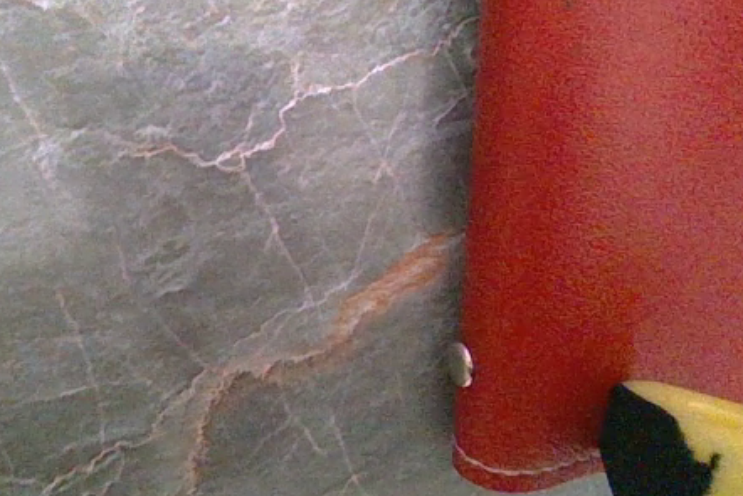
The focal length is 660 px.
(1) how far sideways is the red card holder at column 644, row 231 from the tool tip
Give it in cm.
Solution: Right: 4.9 centimeters
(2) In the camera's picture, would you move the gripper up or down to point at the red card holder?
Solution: Up
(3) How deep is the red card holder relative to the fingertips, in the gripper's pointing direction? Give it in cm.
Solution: 0.9 centimeters
